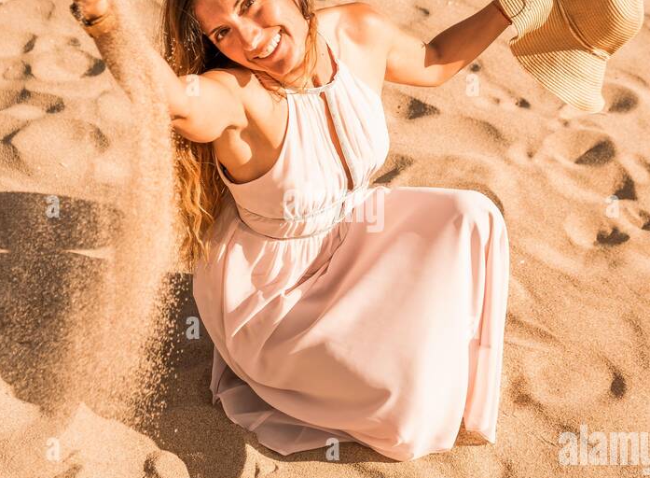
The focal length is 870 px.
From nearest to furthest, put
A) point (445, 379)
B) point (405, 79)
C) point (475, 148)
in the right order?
point (445, 379), point (405, 79), point (475, 148)

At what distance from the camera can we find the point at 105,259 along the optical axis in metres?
2.95

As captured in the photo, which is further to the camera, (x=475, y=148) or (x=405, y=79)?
(x=475, y=148)

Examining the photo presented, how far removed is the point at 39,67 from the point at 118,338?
1693 mm

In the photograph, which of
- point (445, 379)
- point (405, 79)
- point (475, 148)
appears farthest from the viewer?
point (475, 148)

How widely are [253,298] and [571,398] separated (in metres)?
0.98

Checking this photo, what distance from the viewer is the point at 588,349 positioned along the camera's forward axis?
267cm

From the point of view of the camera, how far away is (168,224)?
2.35 m

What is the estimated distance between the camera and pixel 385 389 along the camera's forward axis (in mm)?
2146

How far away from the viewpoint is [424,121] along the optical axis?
358 cm

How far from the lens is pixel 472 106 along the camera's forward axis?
3660 mm

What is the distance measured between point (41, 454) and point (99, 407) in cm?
21

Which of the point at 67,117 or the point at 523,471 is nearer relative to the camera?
the point at 523,471

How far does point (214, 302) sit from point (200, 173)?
1.20 feet

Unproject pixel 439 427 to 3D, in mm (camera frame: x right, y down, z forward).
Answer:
(297, 487, 2242)

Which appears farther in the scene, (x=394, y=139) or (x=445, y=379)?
(x=394, y=139)

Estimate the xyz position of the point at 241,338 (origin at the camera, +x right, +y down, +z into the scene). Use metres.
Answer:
(-0.23, 0.27, 2.35)

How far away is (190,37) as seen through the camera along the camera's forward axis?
7.06ft

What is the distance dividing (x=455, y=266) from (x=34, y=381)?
4.09ft

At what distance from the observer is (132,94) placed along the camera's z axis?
1.85 m

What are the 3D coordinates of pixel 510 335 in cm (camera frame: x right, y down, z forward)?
(58, 30, 273)

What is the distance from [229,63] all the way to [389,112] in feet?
4.93

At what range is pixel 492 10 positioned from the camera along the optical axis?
256 centimetres
